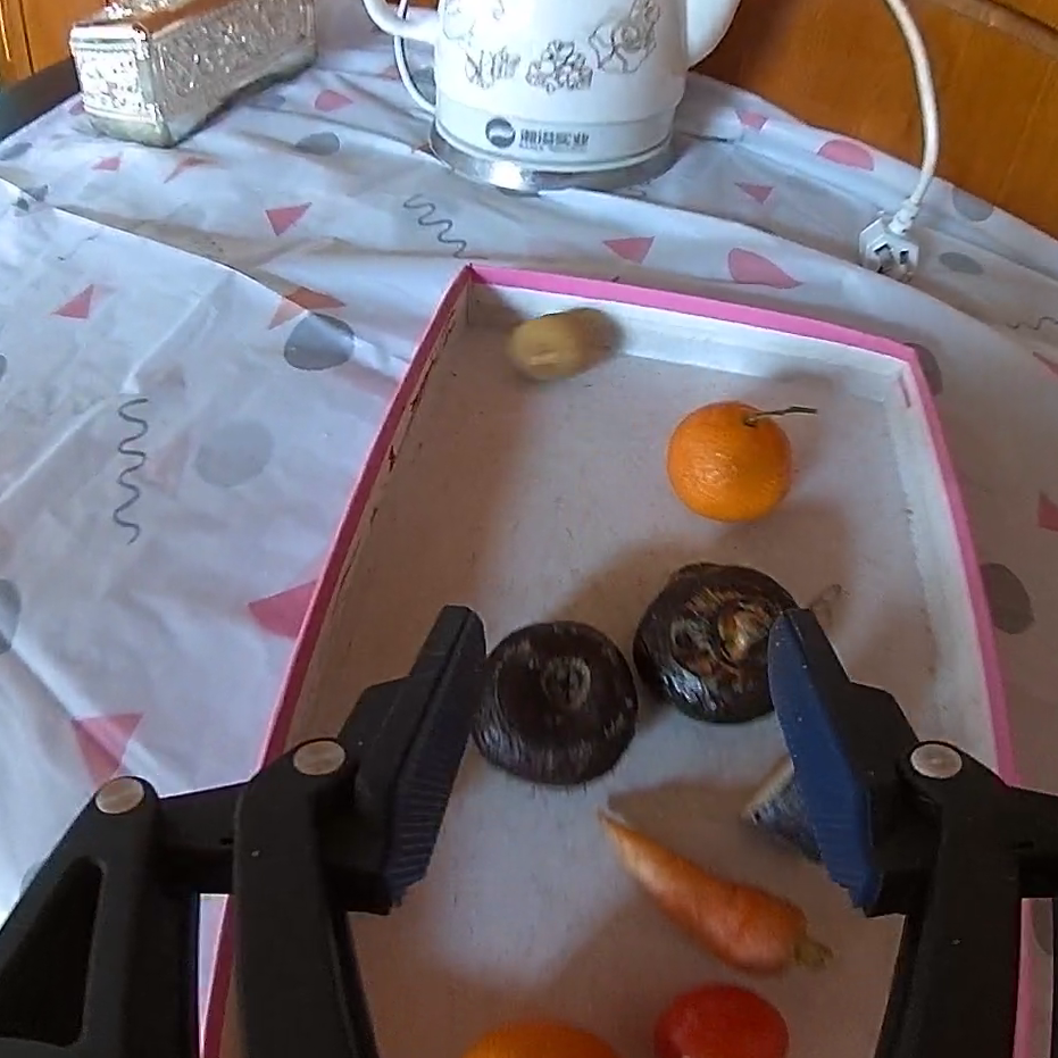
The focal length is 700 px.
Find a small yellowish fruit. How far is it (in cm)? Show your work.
Pixel: (557, 344)
Edges: (508, 356), (620, 332)
Span in the image = sqrt((620 - 508)**2 + (356 - 332)**2) = 115 px
Actual span ~ 4.6 cm
Distance = focal length * actual span / span in the image = 700 * 4.6 / 115 = 28.0 cm
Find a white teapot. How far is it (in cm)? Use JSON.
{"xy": [568, 24], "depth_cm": 30.0}
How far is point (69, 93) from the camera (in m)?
0.434
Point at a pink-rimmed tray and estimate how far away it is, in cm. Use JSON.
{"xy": [932, 449], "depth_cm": 23.7}
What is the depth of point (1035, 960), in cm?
13.9
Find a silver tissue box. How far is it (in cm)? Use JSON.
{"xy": [193, 41], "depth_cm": 34.4}
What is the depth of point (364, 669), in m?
0.177
